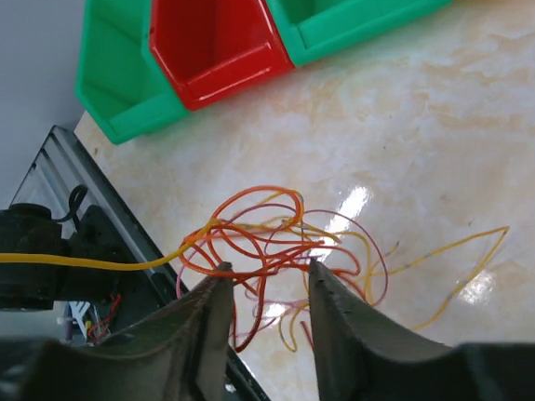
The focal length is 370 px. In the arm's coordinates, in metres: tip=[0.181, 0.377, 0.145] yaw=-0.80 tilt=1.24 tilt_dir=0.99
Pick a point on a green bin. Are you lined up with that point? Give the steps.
Green bin: at (125, 90)
Where the gripper would land, going straight down: (372, 295)
Offset right in the image ≈ -0.267 m
Offset up in the image ≈ 0.247 m
Image right, in the arm's axes = (cos(yaw), sin(yaw)) = (cos(-0.80), sin(-0.80)) = (0.697, -0.717)
Image up, in the arm's axes = (-sin(yaw), cos(yaw)) = (0.717, 0.697)
Move = offset right * image right + offset up * image up = -0.267 * (0.697, -0.717) + 0.247 * (0.717, 0.697) = (-0.009, 0.364) m
Target = tip + move = (0.181, 0.377) + (-0.009, 0.364) = (0.172, 0.741) m
Distance to move = sqrt((-0.009)^2 + 0.364^2) = 0.364 m
Lined up (within 0.02 m)? 0.364 >= 0.02, so no
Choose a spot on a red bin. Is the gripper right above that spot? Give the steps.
Red bin: at (216, 44)
Where the gripper would land, going straight down: (372, 295)
Offset right in the image ≈ -0.146 m
Offset up in the image ≈ 0.273 m
Image right, in the arm's axes = (cos(yaw), sin(yaw)) = (cos(-0.80), sin(-0.80)) = (0.697, -0.717)
Image up, in the arm's axes = (-sin(yaw), cos(yaw)) = (0.717, 0.697)
Move = offset right * image right + offset up * image up = -0.146 * (0.697, -0.717) + 0.273 * (0.717, 0.697) = (0.094, 0.295) m
Target = tip + move = (0.181, 0.377) + (0.094, 0.295) = (0.275, 0.672) m
Distance to move = sqrt(0.094^2 + 0.295^2) = 0.310 m
Lined up (within 0.02 m)? 0.310 >= 0.02, so no
